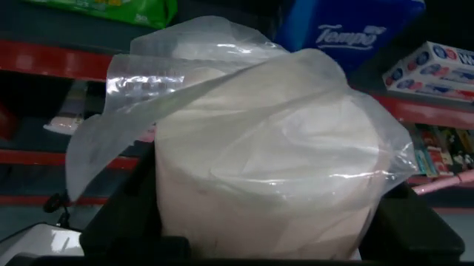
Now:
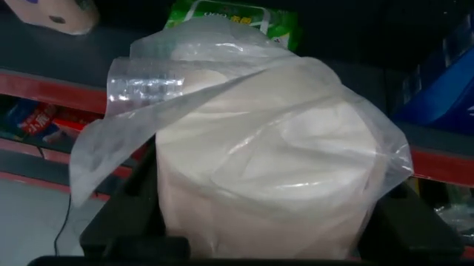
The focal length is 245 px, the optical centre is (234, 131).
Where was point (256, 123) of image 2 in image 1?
moved
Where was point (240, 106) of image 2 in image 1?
moved
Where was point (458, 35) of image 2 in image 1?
out of view
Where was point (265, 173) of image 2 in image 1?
moved
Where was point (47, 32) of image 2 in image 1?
out of view
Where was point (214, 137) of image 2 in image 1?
moved
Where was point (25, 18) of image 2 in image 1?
out of view
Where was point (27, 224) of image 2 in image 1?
out of view
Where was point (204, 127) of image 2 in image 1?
moved
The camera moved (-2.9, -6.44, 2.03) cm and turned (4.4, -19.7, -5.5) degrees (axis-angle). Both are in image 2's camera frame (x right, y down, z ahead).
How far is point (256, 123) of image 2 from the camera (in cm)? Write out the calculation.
Same point in image 1: it moved, so can't triangulate
Depth ≈ 7.9 cm
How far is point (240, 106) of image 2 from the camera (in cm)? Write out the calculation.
Same point in image 1: it moved, so can't triangulate
Depth ≈ 8.5 cm
